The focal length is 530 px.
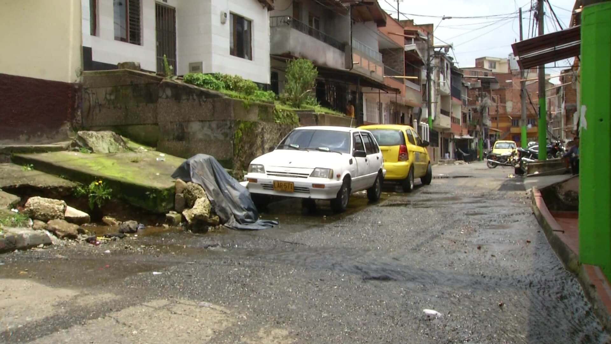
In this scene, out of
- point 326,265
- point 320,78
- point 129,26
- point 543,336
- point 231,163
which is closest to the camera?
point 543,336

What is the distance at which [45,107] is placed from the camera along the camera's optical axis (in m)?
10.9

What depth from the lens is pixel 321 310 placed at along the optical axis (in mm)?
4418

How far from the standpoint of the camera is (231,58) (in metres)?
17.3

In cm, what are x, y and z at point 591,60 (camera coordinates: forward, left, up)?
(523, -280, 109)

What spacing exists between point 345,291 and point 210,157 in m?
4.93

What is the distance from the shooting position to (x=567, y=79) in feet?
156

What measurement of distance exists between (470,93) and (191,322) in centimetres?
7533

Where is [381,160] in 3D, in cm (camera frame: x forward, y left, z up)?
(1252, -179, 26)

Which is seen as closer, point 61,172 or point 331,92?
point 61,172

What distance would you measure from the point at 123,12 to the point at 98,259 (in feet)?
33.9

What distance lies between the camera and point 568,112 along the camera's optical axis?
47031 millimetres

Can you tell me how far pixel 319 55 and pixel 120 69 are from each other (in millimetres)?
12972

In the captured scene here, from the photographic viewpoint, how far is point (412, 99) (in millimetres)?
41344

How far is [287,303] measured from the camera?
456 cm

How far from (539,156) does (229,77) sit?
1374 cm

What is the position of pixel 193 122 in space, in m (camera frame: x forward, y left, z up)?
(11.69, 2.45, 1.08)

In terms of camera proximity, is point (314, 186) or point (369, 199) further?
point (369, 199)

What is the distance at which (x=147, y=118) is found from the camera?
39.4 feet

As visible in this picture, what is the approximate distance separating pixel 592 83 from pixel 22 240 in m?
6.32

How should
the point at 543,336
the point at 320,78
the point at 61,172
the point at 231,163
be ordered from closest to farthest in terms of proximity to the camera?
the point at 543,336, the point at 61,172, the point at 231,163, the point at 320,78

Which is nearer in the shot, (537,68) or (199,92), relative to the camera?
(199,92)

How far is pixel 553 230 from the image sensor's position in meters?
7.34
